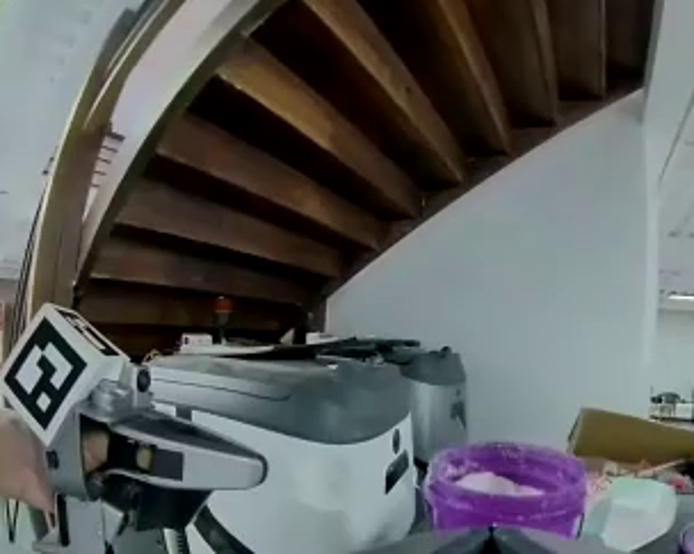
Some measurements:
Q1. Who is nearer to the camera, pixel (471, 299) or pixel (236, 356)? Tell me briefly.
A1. Pixel (236, 356).

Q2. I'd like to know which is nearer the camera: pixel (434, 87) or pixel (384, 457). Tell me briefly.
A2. Pixel (384, 457).

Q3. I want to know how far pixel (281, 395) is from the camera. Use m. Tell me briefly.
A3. Roughly 0.57 m.

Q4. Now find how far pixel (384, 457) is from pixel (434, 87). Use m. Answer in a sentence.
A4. I get 1.29 m.

